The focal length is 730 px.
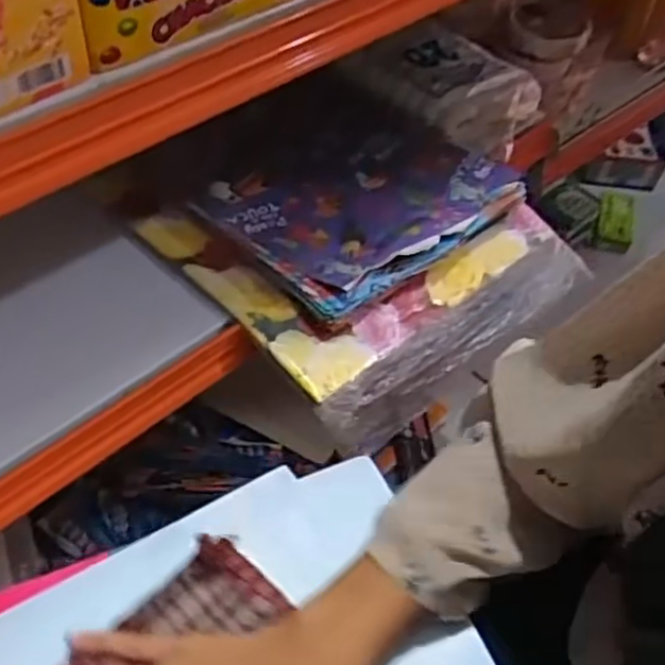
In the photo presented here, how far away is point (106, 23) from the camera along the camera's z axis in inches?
14.63

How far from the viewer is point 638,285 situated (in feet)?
1.17

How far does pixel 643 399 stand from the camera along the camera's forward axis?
32.8cm

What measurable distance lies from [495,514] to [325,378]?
195 millimetres

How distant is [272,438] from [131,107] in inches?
23.95

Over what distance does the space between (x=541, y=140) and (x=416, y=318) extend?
311 millimetres

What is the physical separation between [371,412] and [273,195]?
0.23 metres

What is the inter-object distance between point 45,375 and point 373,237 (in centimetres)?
32.7

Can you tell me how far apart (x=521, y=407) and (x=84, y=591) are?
0.992 ft

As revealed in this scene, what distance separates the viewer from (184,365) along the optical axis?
56.9 centimetres

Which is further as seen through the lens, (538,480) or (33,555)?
(33,555)

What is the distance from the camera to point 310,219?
2.166ft

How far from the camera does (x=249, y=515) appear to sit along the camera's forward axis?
50.0cm

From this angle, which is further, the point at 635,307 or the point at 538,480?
the point at 538,480

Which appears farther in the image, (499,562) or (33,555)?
(33,555)

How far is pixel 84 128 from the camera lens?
0.38 metres

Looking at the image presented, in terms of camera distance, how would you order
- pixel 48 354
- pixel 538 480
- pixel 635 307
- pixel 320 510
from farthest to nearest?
pixel 48 354, pixel 320 510, pixel 538 480, pixel 635 307

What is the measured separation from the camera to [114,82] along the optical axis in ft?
1.27

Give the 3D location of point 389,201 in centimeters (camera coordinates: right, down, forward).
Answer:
(5.0, -12.0, 68.7)

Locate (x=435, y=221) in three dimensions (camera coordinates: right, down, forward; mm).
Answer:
(88, -97, 661)

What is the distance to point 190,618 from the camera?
0.43m

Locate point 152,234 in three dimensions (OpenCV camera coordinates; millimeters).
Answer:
(-163, -88, 651)

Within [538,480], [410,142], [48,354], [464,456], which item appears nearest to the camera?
[538,480]
